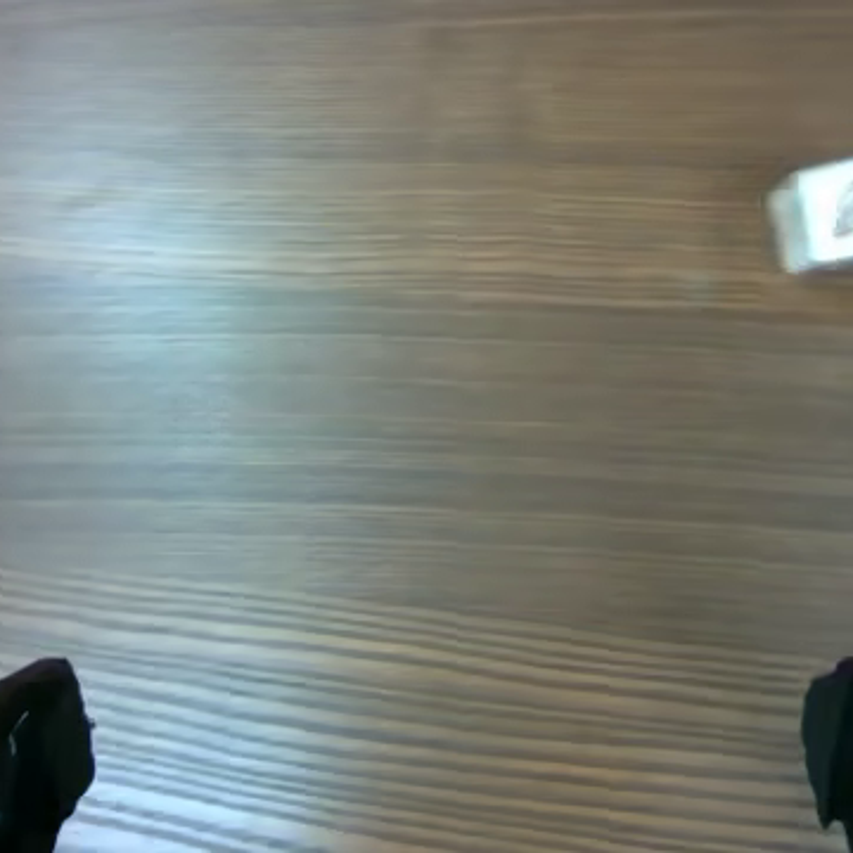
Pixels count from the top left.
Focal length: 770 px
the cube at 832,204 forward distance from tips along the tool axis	192 millimetres
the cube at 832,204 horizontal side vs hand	Right
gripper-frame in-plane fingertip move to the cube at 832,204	125 millimetres to the right, 27 millimetres up
